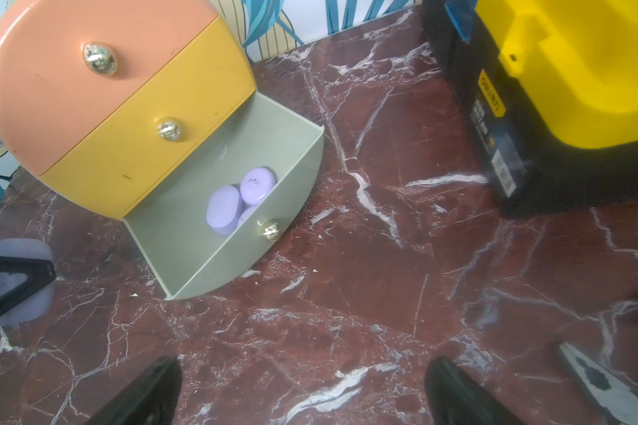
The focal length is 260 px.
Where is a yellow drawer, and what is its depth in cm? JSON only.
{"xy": [120, 161], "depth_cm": 25.9}
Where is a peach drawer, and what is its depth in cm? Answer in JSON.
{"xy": [40, 84], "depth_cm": 20.1}
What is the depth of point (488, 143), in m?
0.27
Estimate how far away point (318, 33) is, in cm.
51.1
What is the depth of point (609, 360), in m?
0.20
